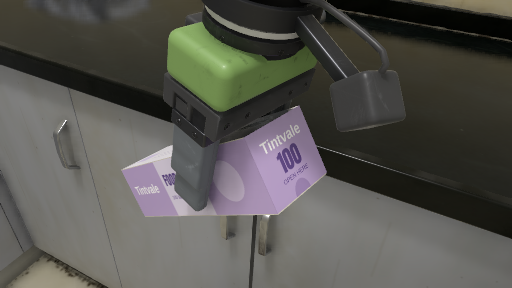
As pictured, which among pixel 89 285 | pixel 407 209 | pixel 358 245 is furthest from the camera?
pixel 89 285

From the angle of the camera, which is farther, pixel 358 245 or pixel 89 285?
pixel 89 285

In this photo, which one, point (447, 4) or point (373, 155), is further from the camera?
point (447, 4)

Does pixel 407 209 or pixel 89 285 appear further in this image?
pixel 89 285

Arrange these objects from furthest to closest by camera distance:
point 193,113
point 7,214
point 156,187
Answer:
point 7,214 → point 156,187 → point 193,113

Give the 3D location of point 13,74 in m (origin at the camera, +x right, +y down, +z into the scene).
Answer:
(-0.448, -0.128, 0.691)

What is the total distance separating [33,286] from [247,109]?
1.18 m

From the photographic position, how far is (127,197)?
2.390 ft

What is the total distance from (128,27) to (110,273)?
615 millimetres

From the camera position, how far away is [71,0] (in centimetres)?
85.9

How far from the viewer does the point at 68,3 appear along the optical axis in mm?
840

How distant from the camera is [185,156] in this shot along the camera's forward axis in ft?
0.82

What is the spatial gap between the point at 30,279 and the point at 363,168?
1.13m

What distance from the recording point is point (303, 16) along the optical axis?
187mm

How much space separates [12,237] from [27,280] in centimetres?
17.1

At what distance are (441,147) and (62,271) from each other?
1147mm

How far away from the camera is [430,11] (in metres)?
0.82

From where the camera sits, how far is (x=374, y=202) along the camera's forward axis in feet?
1.53

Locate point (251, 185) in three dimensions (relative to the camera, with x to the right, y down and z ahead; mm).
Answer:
(-3, 27, 243)

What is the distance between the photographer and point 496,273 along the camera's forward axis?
0.44m

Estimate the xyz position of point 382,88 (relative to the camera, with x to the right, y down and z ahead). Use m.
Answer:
(0.055, -0.024, 0.163)

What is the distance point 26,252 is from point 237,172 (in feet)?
3.81

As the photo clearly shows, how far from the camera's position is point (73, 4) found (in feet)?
2.74
